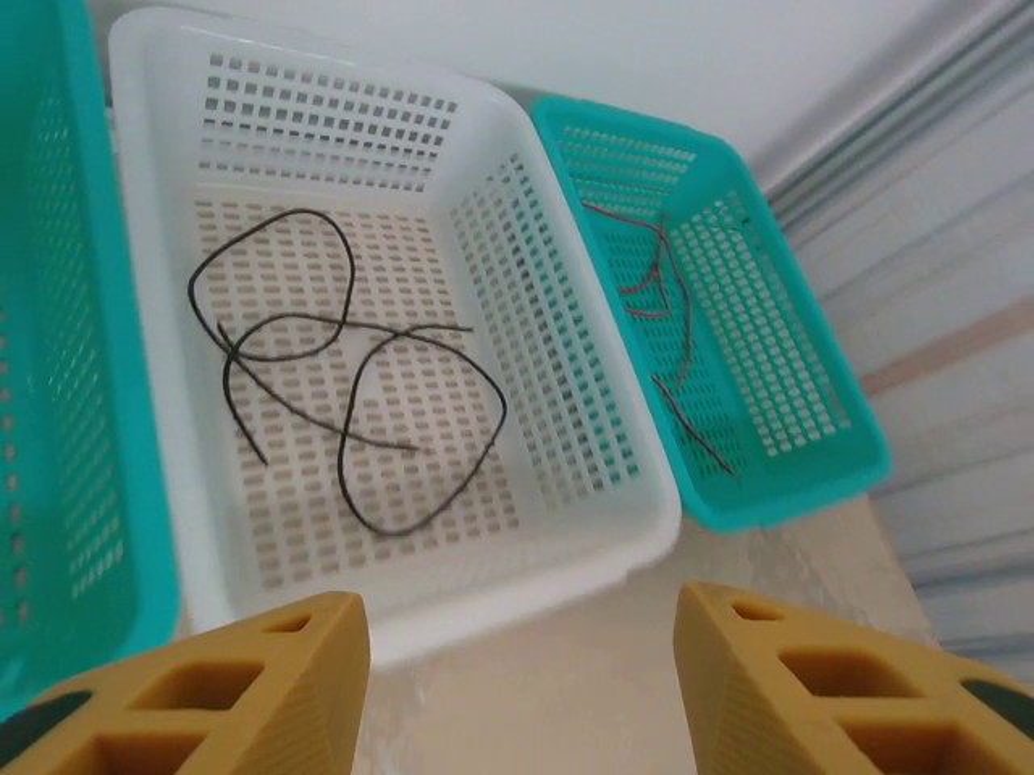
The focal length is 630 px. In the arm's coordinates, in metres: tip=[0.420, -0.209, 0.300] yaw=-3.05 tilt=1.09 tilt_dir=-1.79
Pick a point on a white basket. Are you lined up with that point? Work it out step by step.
White basket: pixel (548, 559)
Going straight down, the gripper lands at: (214, 715)
Gap right in the picture ≈ 0.138 m
Gap up in the picture ≈ 0.077 m
Picture right, in the arm's axes = (cos(yaw), sin(yaw)) = (cos(-3.05), sin(-3.05)) = (-0.996, -0.091)
Picture up, in the arm's axes = (-sin(yaw), cos(yaw)) = (0.091, -0.996)
Move = gap right × picture right + gap up × picture up = 0.138 × (-0.996, -0.091) + 0.077 × (0.091, -0.996) = (-0.130, -0.089) m
New position = tip + move = (0.420, -0.209) + (-0.130, -0.089) = (0.290, -0.298) m
Length of the move = √((-0.130)² + (-0.089)²) = 0.158 m
Lined up (within 0.02 m)? 0.158 ≥ 0.02, so no
